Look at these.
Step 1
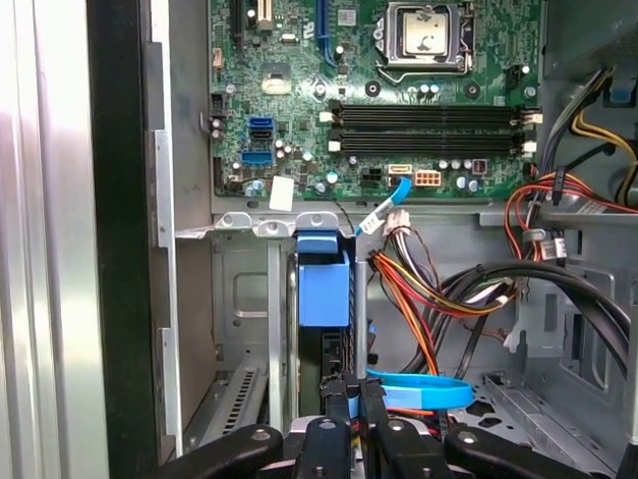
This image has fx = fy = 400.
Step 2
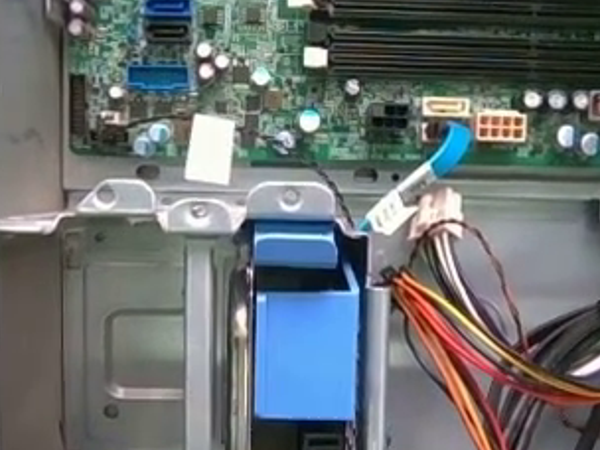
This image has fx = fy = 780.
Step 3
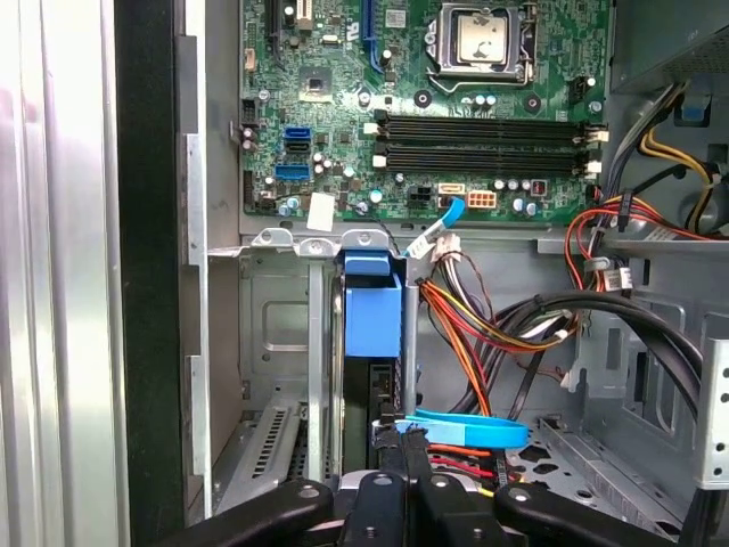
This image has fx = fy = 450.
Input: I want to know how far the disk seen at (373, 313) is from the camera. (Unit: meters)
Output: 0.170 m
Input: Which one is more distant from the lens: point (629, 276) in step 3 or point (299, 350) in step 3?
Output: Point (299, 350) in step 3
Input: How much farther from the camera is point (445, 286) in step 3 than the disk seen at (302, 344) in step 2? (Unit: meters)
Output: 0.161 m
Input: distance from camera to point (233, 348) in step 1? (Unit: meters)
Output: 0.326 m
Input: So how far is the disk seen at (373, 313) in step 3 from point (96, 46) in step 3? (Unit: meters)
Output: 0.290 m
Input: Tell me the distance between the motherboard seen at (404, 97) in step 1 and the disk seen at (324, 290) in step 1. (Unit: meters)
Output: 0.194 m
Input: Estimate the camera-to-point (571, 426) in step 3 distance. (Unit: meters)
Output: 0.334 m
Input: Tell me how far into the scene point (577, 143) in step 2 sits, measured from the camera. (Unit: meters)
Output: 0.300 m
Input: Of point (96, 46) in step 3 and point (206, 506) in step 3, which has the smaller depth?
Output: Point (206, 506) in step 3
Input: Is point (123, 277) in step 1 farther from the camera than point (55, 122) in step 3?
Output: No
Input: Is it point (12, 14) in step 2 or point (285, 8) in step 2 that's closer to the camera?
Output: Point (12, 14) in step 2
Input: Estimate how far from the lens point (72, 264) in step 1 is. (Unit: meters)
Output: 0.326 m
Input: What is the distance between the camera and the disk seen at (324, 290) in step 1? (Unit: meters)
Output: 0.169 m
